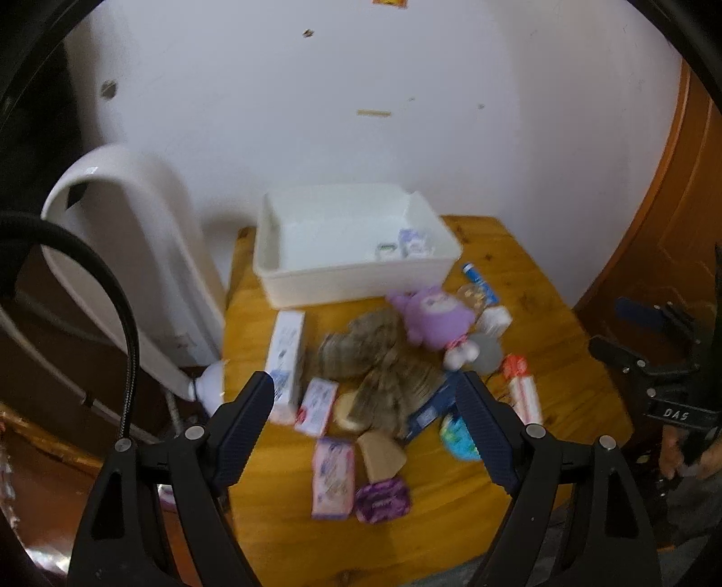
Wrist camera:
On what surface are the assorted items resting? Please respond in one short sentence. The items are resting on a wooden table.
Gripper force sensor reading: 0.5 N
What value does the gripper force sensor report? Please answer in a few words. 0.5 N.
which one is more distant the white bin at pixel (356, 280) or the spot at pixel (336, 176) the spot at pixel (336, 176)
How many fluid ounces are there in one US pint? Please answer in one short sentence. There are 16 US fluid ounces in one US pint.
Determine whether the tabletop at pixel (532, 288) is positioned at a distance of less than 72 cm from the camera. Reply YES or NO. YES
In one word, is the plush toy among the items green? Purple.
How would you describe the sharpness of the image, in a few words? Slightly soft and blurry.
